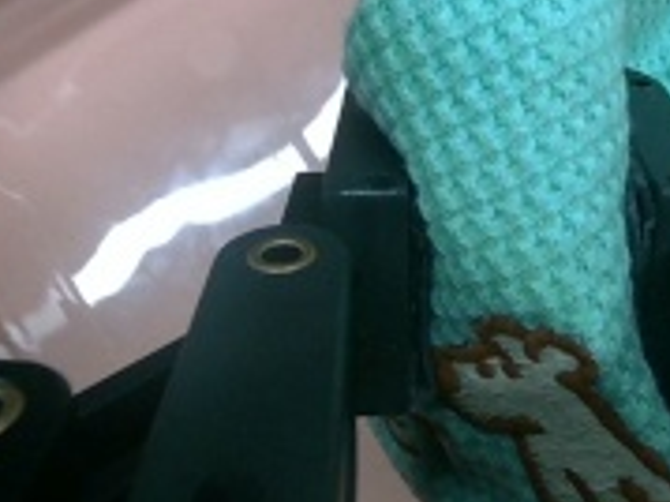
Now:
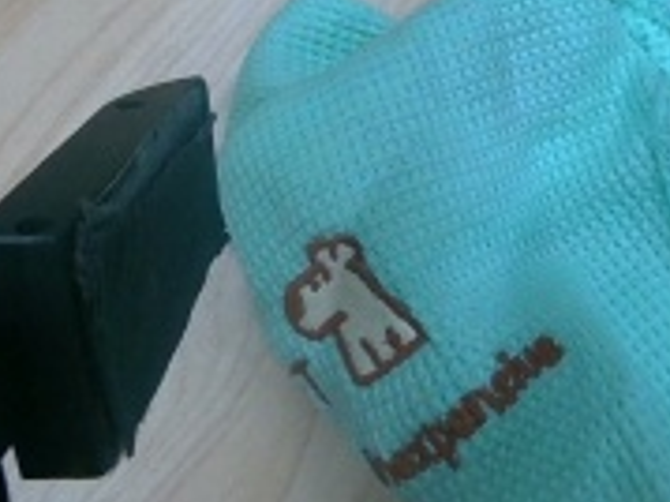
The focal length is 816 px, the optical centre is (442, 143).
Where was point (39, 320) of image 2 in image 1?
on the gripper
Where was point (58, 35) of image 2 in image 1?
out of view
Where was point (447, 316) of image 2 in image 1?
out of view
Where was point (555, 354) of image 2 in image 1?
out of view
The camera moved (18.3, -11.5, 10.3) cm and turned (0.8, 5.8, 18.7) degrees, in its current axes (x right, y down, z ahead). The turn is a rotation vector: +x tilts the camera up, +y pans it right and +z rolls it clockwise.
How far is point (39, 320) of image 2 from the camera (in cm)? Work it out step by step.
Same point in image 1: it moves with the camera, so can't triangulate
Depth ≈ 7.1 cm
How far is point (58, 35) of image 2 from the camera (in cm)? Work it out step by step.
Same point in image 1: out of view, so can't triangulate
Depth ≈ 19.4 cm
